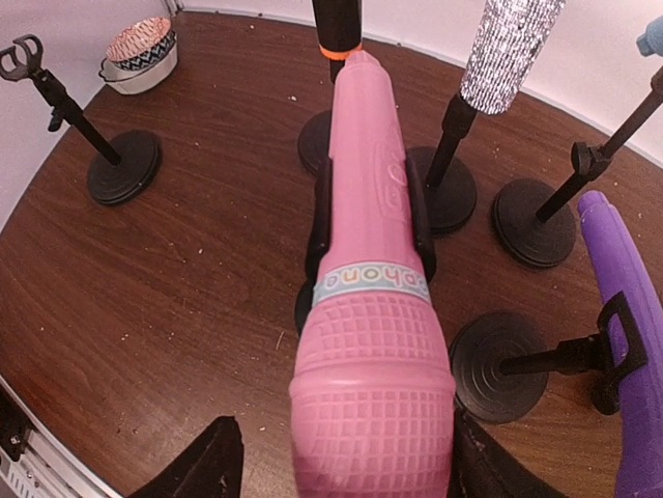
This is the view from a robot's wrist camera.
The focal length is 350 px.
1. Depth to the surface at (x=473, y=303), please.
Maybe 338 millimetres.
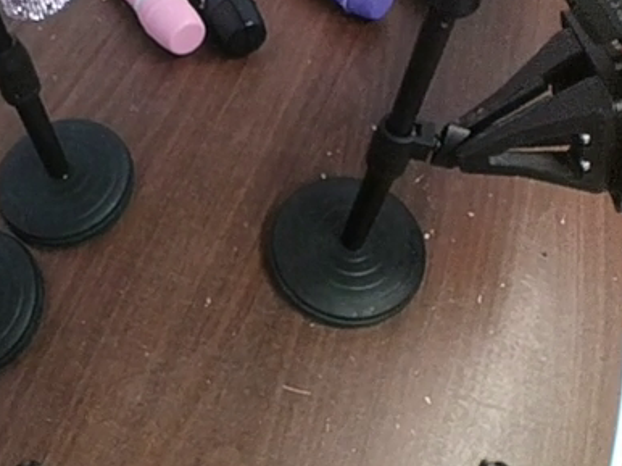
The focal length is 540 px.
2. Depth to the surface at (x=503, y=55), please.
Maybe 505 millimetres.
